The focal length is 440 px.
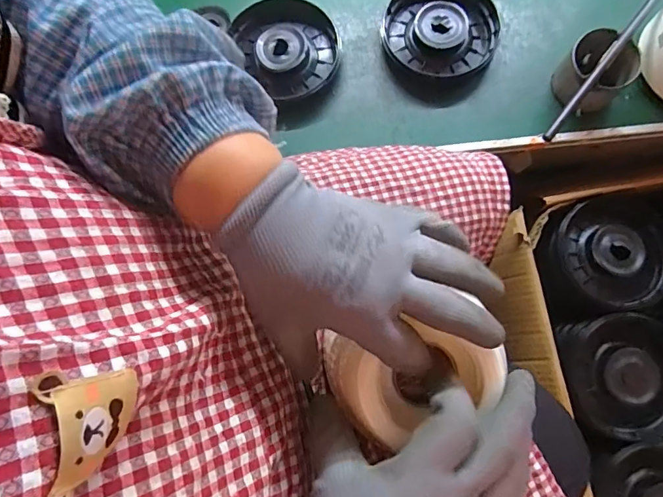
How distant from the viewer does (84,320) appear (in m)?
0.187

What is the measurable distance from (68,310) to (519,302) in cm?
48.5

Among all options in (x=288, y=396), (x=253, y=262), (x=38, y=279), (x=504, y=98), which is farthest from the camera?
(x=504, y=98)

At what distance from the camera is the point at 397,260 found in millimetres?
243

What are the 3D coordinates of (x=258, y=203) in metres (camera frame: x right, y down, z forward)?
(-0.037, -0.023, 0.227)

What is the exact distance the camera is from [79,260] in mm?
195

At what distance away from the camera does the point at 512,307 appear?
1.759ft

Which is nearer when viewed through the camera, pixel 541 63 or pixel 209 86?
pixel 209 86

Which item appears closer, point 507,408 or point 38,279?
point 38,279

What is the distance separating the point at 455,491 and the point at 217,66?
0.835 ft

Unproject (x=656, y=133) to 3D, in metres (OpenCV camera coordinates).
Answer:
(0.381, -0.135, 0.497)

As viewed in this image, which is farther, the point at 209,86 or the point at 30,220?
the point at 209,86

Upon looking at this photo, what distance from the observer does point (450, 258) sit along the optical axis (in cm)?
25.2

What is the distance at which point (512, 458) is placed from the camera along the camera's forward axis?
243 mm

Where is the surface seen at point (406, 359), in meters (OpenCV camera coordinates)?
(0.042, 0.062, 0.248)

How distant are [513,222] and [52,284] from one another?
0.474 m

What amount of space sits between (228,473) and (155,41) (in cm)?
21.7

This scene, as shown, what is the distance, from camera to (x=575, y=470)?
0.389 metres

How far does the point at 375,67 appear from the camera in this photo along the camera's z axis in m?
0.531

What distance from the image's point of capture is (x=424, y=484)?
22.4 cm

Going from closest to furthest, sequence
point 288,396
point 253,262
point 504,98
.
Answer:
point 253,262 < point 288,396 < point 504,98

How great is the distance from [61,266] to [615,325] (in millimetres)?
563

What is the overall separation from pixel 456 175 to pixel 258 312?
272mm
